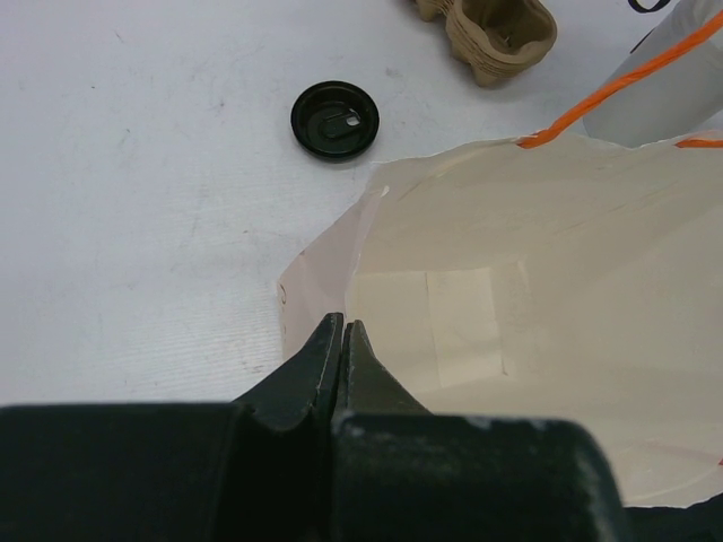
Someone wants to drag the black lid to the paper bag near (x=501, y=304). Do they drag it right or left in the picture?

Right.

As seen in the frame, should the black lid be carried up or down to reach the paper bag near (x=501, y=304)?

Down.

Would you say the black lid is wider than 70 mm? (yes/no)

Yes.

